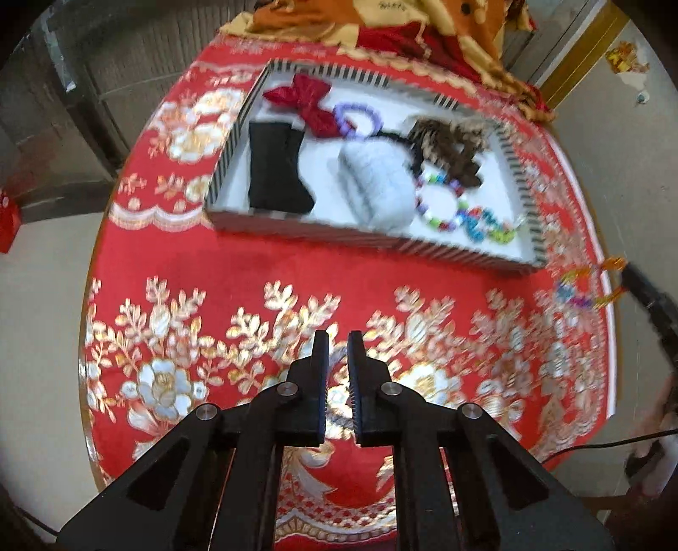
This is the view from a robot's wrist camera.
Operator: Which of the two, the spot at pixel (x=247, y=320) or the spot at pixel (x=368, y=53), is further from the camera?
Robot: the spot at pixel (x=368, y=53)
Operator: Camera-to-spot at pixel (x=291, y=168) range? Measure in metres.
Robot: 0.191 meters
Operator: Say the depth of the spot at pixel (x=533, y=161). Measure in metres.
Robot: 0.332 meters
